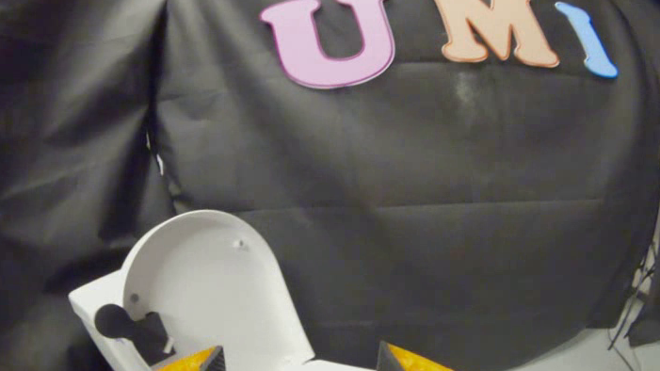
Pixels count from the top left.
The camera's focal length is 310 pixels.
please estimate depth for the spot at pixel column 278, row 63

70.8 cm

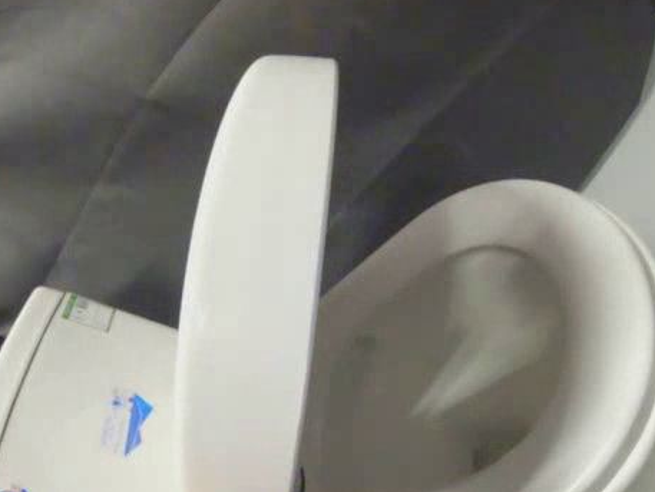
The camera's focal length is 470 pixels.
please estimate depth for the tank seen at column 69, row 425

39.7 cm

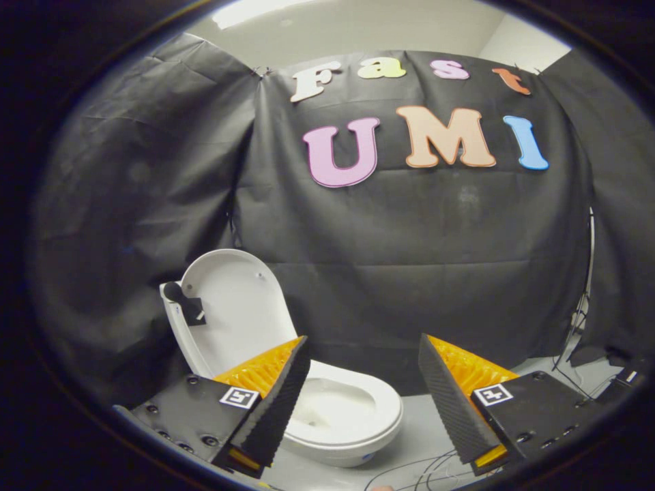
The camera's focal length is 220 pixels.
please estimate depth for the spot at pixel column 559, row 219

54.7 cm

